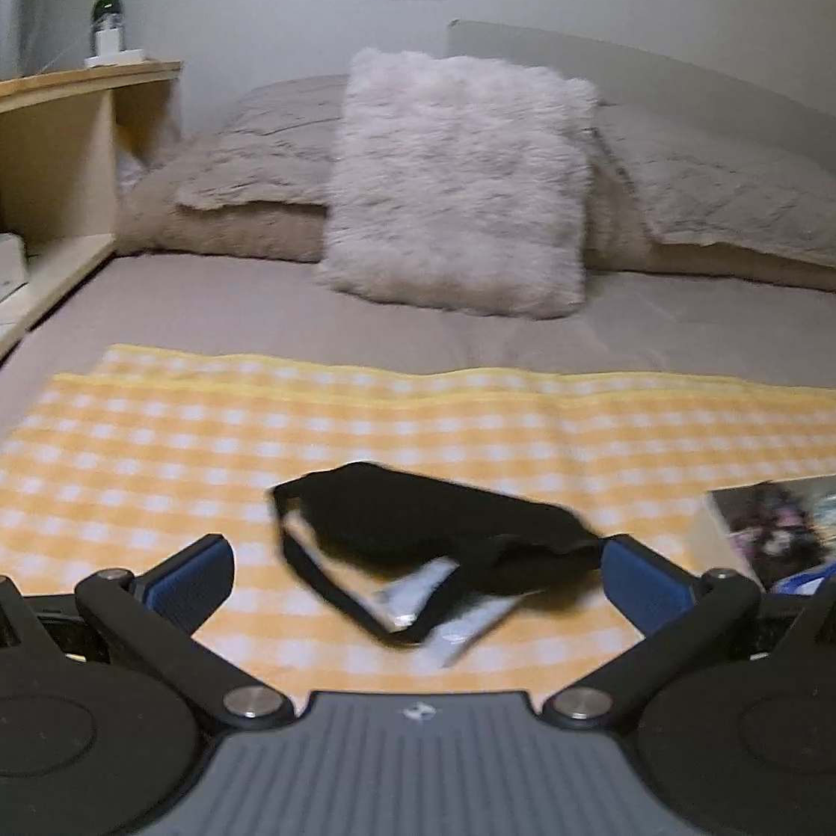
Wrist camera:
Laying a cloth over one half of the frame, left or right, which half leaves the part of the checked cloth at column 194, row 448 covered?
left

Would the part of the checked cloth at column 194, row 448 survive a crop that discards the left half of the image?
no

